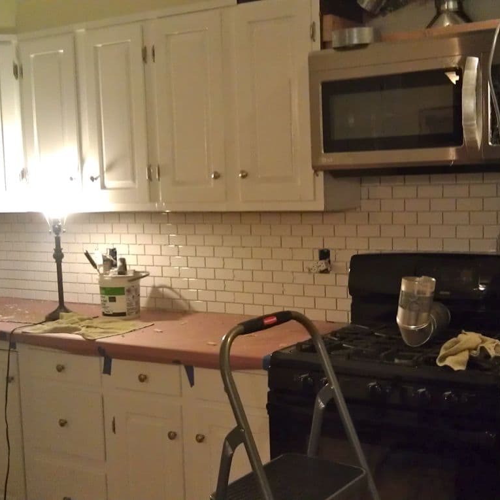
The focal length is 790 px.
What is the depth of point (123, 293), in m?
3.604
